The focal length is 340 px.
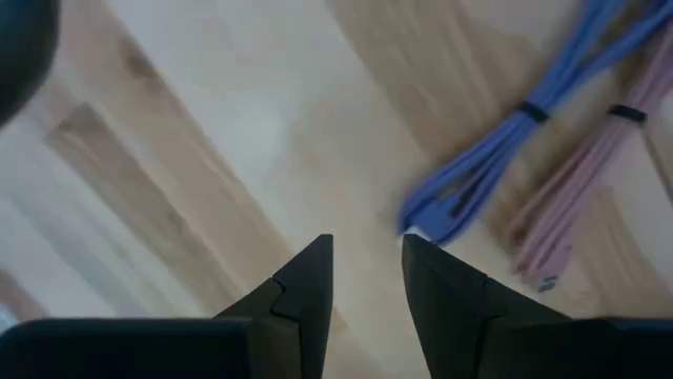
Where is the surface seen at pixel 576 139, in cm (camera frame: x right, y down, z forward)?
(11.5, -2.6, 16.3)

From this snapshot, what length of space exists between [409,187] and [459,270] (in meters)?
0.103

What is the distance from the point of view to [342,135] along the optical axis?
17.4 centimetres

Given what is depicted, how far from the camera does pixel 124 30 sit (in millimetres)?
168

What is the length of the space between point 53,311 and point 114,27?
192 millimetres

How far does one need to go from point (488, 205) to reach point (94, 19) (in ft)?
0.725

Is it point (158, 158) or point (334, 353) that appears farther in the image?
point (334, 353)

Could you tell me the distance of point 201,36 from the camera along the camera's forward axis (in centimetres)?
16.6

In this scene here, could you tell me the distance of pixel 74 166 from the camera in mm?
194

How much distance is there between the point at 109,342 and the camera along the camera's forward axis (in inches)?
1.39

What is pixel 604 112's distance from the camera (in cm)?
15.8

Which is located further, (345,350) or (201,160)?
(345,350)

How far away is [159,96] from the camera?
0.580ft

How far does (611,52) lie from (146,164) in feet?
0.768

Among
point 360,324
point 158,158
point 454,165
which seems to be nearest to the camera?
point 454,165

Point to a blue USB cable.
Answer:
(505, 137)

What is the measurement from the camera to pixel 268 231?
0.195m

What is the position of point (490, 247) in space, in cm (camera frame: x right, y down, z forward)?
(8.3, 3.0, 18.5)
